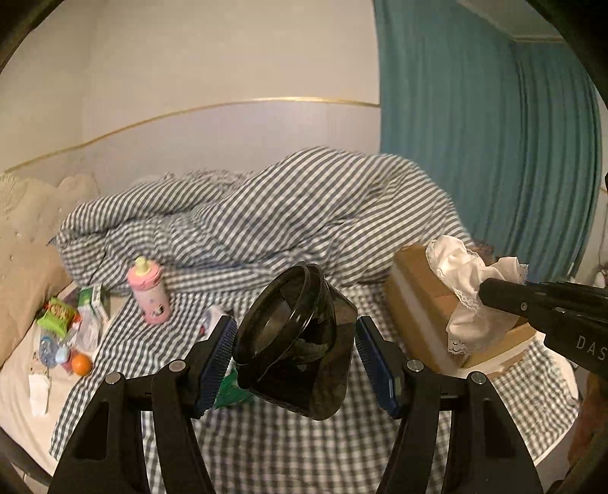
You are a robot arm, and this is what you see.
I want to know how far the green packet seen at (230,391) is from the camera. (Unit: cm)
31.6 cm
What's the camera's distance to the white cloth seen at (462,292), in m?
0.124 m
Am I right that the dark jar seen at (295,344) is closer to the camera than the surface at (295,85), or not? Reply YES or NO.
YES
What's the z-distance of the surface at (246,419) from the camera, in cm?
29.2 cm
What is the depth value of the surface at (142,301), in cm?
44.3 cm
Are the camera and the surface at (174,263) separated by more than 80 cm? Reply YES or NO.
NO
